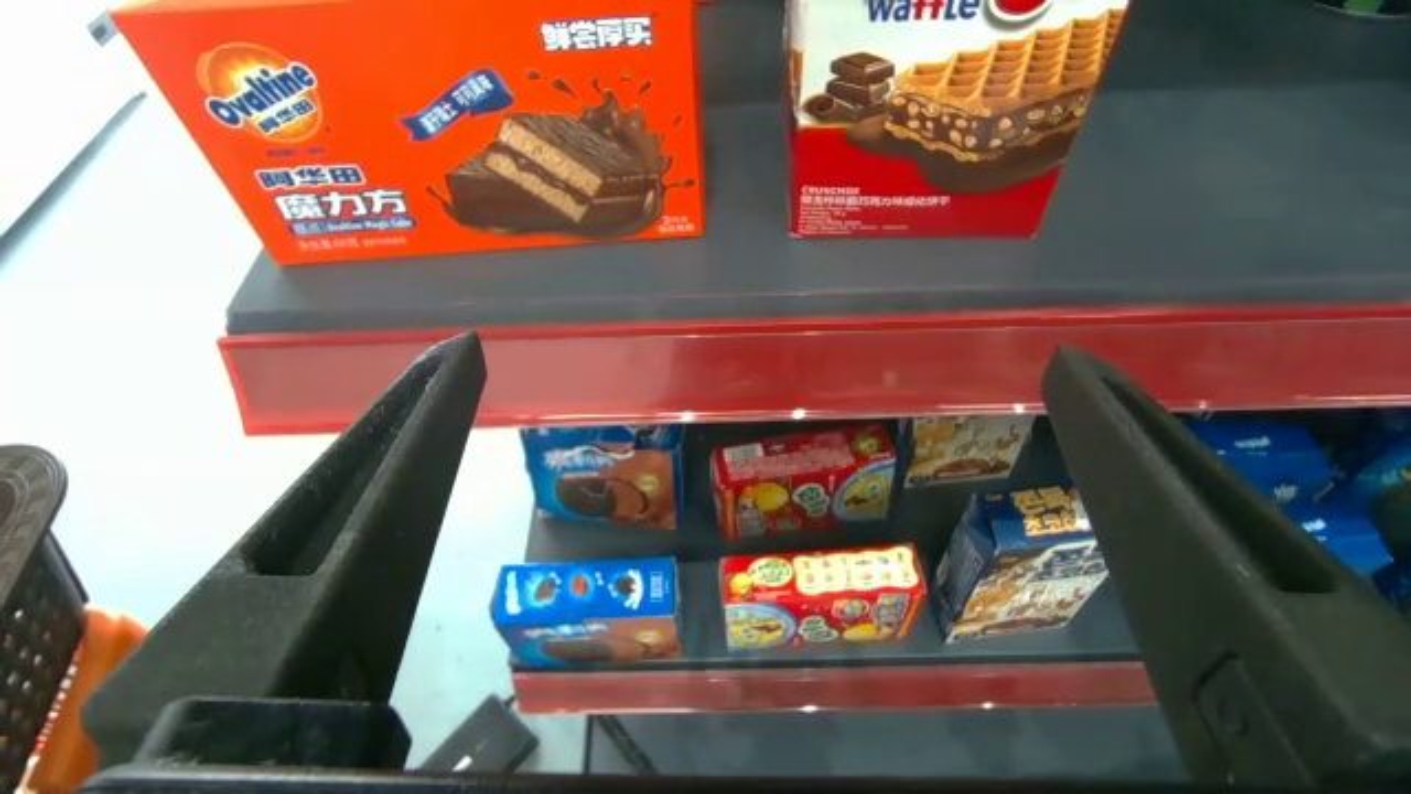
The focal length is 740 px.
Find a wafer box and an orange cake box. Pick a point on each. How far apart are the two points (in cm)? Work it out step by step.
Wafer box: at (942, 87), depth: about 22.6 cm
Orange cake box: at (419, 129), depth: about 23.3 cm
Gap in the image plane: about 16.4 cm
Depth gap = 23.3 - 22.6 = 0.7 cm
Straight-line distance = sqrt(gap in the image plane^2 + depth gap^2) = sqrt(16.4^2 + 0.7^2) = 16.4 cm
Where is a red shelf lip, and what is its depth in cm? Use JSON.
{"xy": [1218, 356], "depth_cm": 25.7}
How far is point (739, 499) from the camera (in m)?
0.554
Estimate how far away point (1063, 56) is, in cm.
21.9
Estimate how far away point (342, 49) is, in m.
0.213
